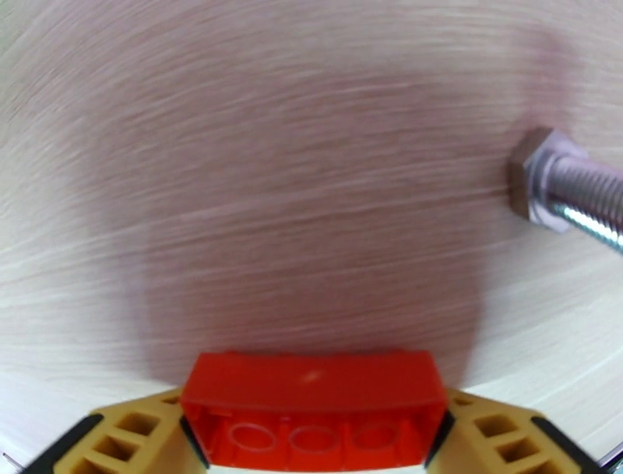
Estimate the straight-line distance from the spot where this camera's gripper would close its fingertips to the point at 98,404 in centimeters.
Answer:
10.2

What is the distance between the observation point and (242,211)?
0.07m

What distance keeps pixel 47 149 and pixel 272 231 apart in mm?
75

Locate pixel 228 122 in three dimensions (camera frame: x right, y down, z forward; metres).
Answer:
(-0.019, -0.027, 0.067)

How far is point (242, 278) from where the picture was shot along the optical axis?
0.08 meters

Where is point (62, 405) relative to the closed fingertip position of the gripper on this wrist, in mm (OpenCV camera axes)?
(-134, 36, 22)

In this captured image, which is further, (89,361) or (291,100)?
(89,361)

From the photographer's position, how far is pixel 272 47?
61 mm

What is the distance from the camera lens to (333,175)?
71 mm

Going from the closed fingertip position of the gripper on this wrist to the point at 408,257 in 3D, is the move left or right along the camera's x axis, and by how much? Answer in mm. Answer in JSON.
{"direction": "right", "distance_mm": 21}

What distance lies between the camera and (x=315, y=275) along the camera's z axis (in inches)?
3.14

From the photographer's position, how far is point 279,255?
7.8 centimetres

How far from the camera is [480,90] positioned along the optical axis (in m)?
0.06

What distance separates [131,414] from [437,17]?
0.12 metres

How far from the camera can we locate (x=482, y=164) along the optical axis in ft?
0.23

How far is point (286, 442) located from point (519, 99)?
107 mm

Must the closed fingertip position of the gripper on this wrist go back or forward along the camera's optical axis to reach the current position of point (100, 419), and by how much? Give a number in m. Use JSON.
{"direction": "back", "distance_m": 0.031}

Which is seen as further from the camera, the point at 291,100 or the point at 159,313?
the point at 159,313

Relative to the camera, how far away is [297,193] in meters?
0.07

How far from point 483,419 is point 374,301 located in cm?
4.5

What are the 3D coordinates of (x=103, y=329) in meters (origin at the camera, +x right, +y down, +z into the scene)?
(-0.071, 0.029, 0.090)

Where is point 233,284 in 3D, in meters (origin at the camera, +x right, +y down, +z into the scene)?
(-0.020, 0.010, 0.081)

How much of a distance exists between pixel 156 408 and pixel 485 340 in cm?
9.7

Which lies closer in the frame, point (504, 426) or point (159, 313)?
point (504, 426)
